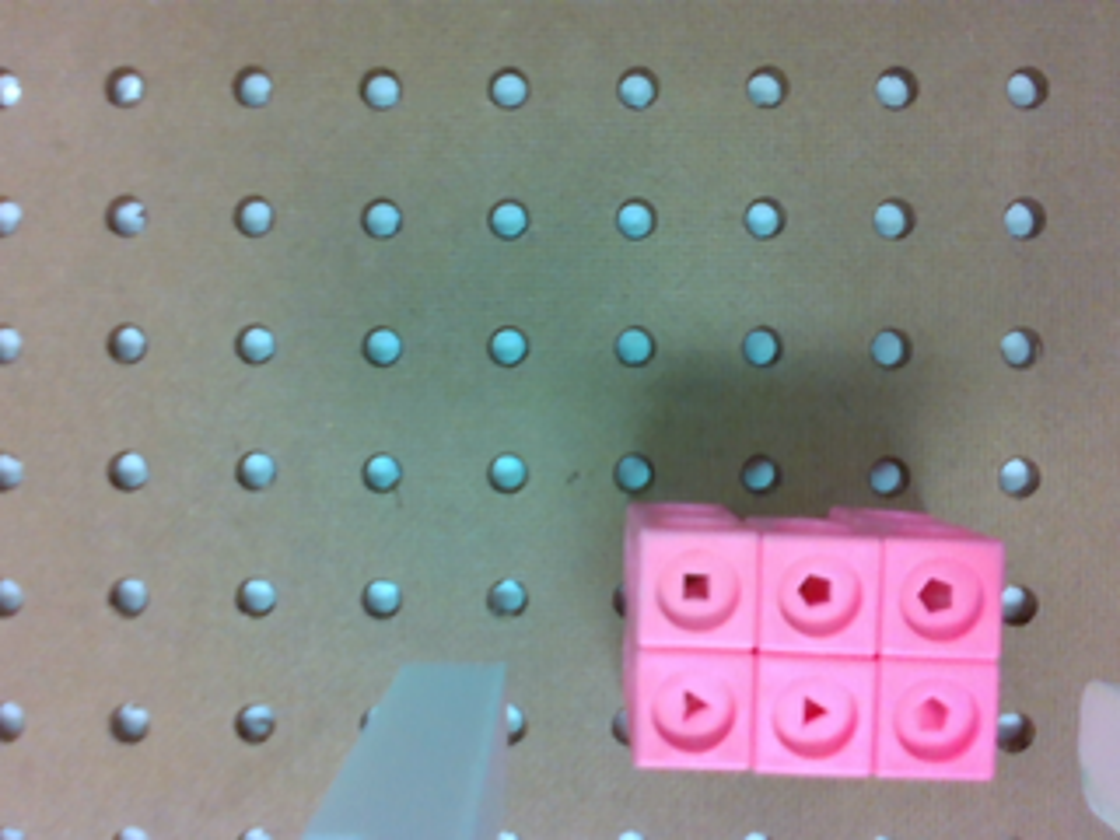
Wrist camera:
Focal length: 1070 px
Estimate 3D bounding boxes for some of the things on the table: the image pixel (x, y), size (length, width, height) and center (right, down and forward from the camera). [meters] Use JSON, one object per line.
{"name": "pink plastic block", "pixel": [691, 568], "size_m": [0.021, 0.020, 0.041], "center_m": [0.022, 0.026, 0.194]}

